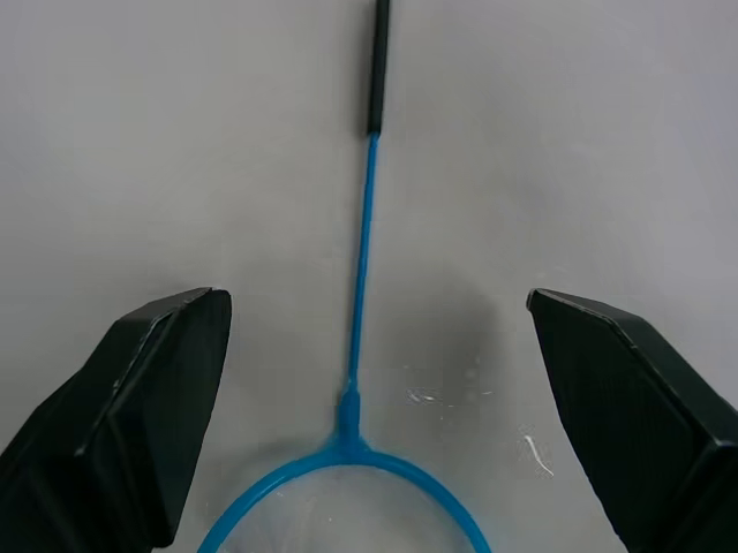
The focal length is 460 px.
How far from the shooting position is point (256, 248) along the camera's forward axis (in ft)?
0.370

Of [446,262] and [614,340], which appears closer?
[614,340]

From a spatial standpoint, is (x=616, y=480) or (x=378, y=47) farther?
(x=378, y=47)

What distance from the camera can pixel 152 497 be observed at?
0.207ft

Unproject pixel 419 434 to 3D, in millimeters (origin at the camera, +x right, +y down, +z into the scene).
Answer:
(13, 39, 111)

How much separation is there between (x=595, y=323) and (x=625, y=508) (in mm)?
28

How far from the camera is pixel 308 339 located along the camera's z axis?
0.111 m

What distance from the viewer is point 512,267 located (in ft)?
0.371

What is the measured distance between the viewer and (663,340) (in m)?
0.068

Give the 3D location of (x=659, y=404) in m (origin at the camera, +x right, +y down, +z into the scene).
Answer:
(0.040, 0.018, 0.061)

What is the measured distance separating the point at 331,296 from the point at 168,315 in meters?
0.045

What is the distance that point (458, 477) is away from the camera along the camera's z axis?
11.0 centimetres

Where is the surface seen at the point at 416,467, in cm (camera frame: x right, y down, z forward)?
(1.3, 4.7, 10.9)

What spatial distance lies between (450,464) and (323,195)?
0.243 ft

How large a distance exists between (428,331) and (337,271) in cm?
2.7

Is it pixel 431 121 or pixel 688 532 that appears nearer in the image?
pixel 688 532

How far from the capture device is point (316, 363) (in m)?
0.111

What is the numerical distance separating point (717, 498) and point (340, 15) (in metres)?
0.124

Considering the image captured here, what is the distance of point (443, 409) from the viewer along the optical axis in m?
0.111

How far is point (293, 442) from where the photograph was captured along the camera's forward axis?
10.9 cm

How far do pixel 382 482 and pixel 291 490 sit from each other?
0.072ft
